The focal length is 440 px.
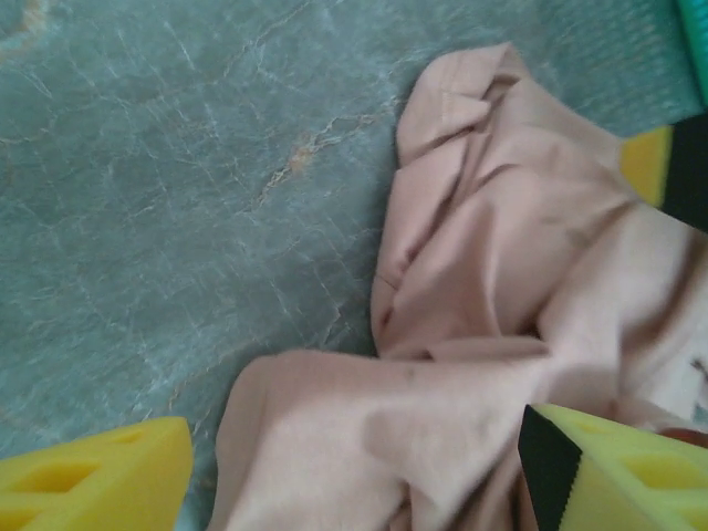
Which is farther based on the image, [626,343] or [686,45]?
[686,45]

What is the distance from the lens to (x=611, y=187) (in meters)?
0.21

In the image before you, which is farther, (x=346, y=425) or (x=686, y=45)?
(x=686, y=45)

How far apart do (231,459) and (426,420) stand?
71mm

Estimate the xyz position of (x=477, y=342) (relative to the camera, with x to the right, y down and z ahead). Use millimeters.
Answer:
(46, 27, 157)

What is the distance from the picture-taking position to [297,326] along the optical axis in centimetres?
19.3

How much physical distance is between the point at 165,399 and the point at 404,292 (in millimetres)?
105

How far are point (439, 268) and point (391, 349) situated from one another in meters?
0.04

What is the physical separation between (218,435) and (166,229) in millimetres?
84

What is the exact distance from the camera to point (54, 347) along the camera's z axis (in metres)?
0.15

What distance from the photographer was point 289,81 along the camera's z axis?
207mm

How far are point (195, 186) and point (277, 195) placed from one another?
0.116 ft

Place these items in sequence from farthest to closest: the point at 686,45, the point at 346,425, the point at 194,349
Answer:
the point at 686,45, the point at 194,349, the point at 346,425

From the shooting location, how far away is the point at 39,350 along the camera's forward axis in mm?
149

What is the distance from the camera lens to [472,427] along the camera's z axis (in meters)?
0.15

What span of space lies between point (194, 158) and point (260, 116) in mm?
38

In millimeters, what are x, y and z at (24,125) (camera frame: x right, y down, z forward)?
(-117, -51, 156)

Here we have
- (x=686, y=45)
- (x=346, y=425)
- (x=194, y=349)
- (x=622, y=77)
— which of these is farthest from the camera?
(x=686, y=45)

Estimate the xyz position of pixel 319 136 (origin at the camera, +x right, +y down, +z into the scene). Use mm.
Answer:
(-14, -63, 211)

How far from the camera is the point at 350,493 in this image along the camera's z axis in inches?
6.24

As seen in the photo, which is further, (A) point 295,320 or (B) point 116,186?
(A) point 295,320

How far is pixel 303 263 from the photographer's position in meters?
0.20

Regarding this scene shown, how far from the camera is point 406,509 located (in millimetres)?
167
